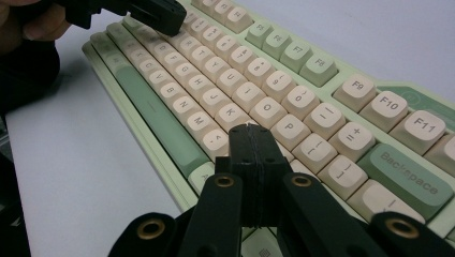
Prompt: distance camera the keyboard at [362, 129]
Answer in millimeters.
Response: Depth: 124 millimeters.

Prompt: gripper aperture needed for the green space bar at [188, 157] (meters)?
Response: Best guess: 0.018 meters.

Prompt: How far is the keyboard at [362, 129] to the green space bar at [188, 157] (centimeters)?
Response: roughly 9.8 centimeters

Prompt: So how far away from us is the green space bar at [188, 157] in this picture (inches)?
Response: Estimated at 5.5 inches.

